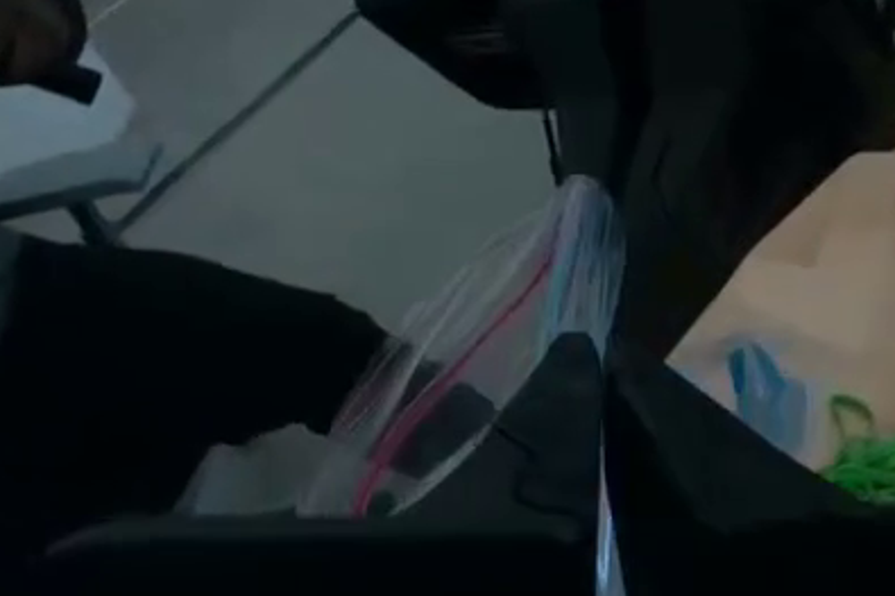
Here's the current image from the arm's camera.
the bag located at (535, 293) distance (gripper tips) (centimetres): 1.7
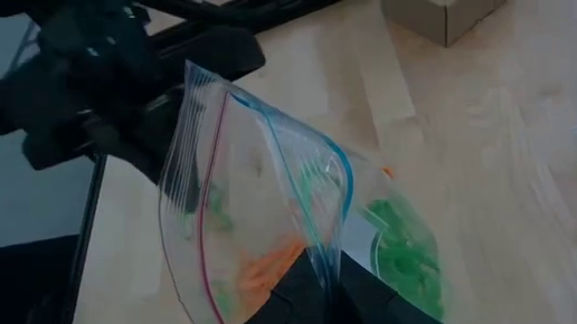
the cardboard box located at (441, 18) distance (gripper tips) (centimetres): 36.6
